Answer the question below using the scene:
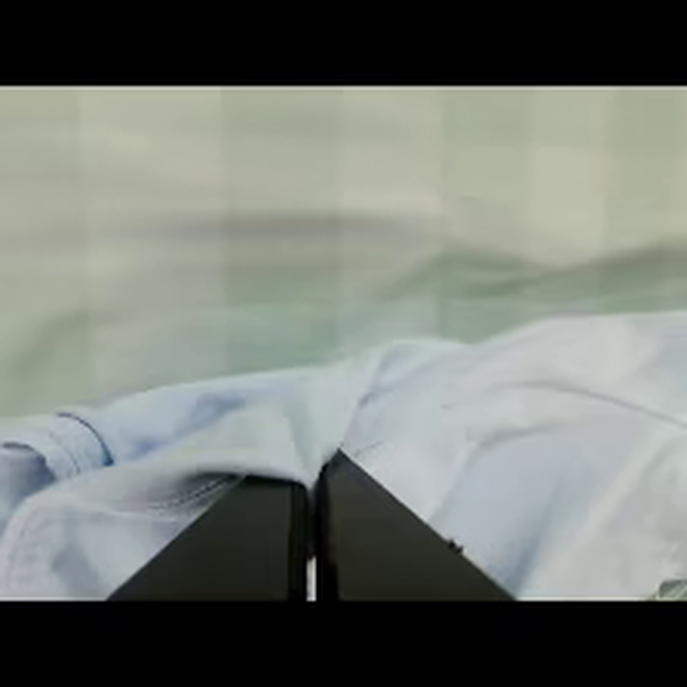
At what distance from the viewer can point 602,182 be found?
28.4 centimetres

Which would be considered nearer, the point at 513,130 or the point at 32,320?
the point at 32,320

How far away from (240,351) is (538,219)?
0.125 m

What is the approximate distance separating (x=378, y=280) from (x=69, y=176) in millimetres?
101

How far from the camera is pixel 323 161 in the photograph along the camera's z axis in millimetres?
227

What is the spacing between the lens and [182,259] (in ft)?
0.691

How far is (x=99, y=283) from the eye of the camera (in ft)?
0.659

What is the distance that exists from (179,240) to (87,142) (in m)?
0.035

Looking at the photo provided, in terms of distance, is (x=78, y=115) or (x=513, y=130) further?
(x=513, y=130)

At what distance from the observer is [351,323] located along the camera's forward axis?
0.241 meters

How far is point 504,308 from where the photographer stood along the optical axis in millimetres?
272

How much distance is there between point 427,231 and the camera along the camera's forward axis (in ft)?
0.819

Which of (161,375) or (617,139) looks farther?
(617,139)

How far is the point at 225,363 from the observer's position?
0.729 feet

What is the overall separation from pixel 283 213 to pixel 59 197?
0.065 meters

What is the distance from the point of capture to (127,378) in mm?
208

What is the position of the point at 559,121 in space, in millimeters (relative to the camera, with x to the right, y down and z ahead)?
(87, -85, 269)

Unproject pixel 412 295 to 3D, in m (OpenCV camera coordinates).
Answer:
(0.031, -0.020, 0.251)

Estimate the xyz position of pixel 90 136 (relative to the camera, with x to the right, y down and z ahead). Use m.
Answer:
(-0.060, -0.058, 0.194)

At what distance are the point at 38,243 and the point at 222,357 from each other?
6.1 centimetres
